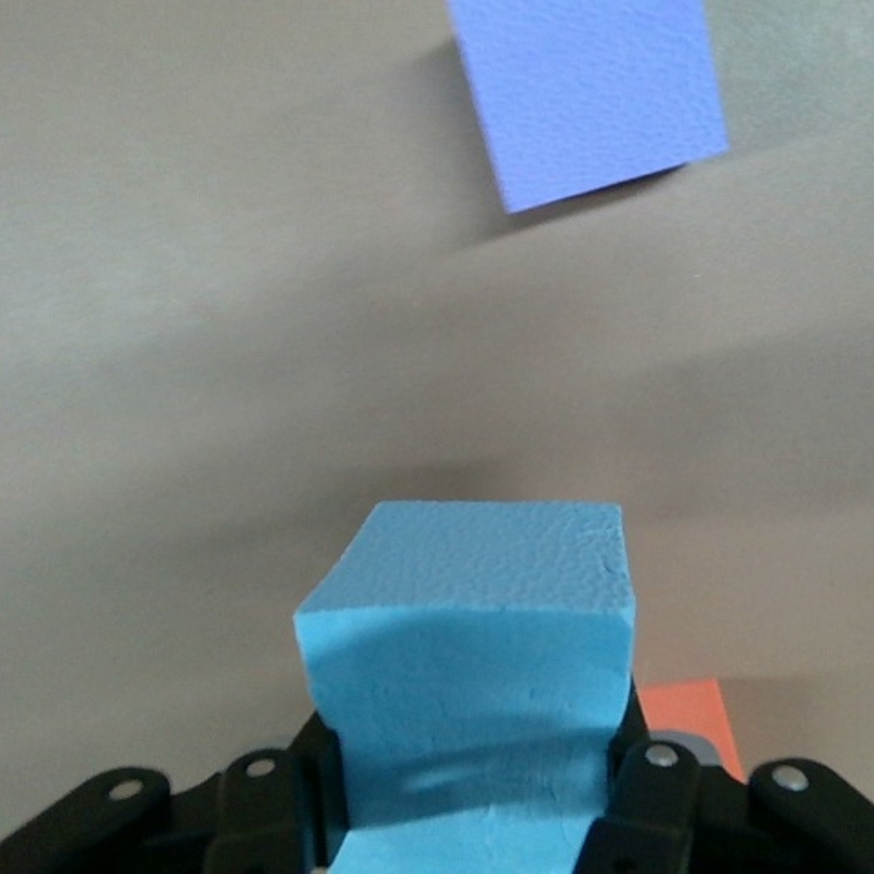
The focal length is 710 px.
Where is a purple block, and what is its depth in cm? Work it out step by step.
Pixel: (587, 86)
Edge pixels: (475, 108), (710, 49)
Size in the image = sqrt((710 - 475)^2 + (108 - 49)^2) = 242 px
True size: about 6.0 cm
Depth = focal length * true size / size in the image = 710 * 6.0 / 242 = 17.6 cm
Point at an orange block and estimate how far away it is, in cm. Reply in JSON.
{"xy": [696, 716], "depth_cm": 29.2}
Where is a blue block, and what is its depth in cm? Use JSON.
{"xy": [468, 691], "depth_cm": 11.8}
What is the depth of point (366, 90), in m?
0.236
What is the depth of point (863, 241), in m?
0.244
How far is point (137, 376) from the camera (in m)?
0.276
